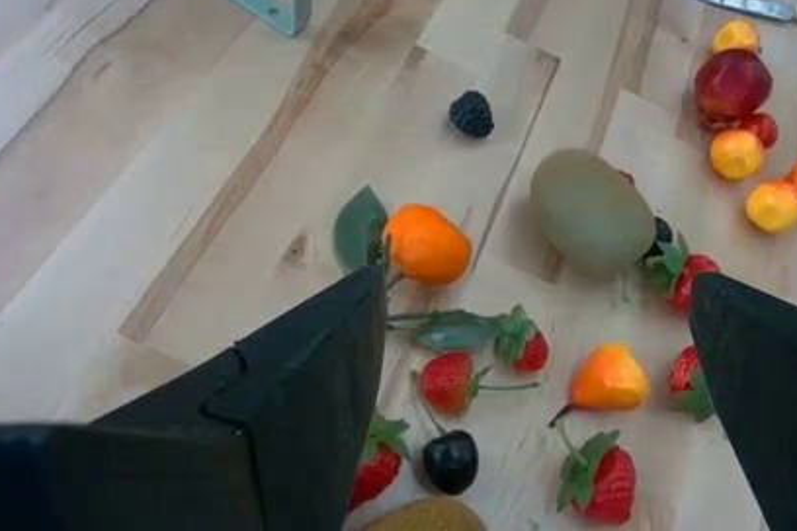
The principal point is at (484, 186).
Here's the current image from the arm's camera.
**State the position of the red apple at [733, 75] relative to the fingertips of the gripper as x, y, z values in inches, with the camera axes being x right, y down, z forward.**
(5.9, -3.5, 11.5)

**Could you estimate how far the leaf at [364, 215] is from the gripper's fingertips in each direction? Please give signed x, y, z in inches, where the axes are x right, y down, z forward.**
(-2.8, -0.1, 8.3)

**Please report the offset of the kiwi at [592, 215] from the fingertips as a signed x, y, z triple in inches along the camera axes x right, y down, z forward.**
(1.7, -0.2, 8.2)

